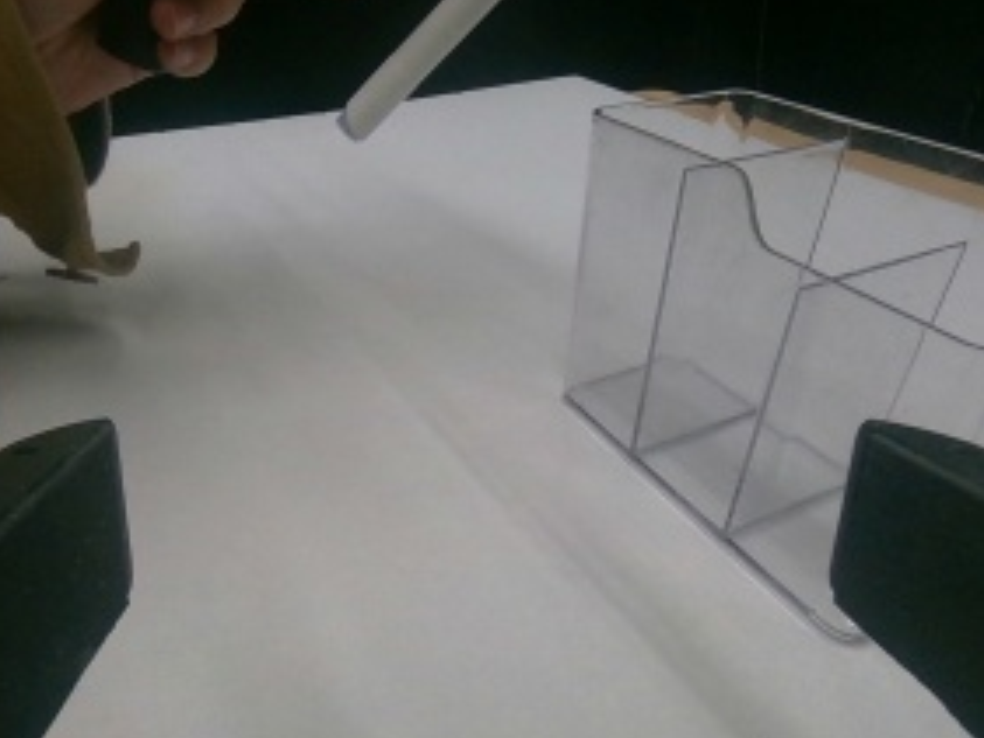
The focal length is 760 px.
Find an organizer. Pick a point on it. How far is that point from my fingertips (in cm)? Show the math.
Where the fingertips would meet: at (454, 457), depth ≈ 11.2 cm
Organizer: at (845, 330), depth ≈ 16.0 cm
Ahead = object depth - fingertip depth = 16.0 - 11.2 = 4.8 cm
Right of the fingertips ≈ 8.7 cm
Down from the fingertips ≈ -2.3 cm
Total distance = √(ahead² + right² + down²) = √(4.8² + 8.7² + (-2.3)²) = 10.2 cm
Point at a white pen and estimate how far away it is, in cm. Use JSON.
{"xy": [404, 71], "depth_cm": 22.3}
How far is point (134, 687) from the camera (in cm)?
17.9
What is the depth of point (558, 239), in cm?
39.7
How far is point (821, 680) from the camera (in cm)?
17.9
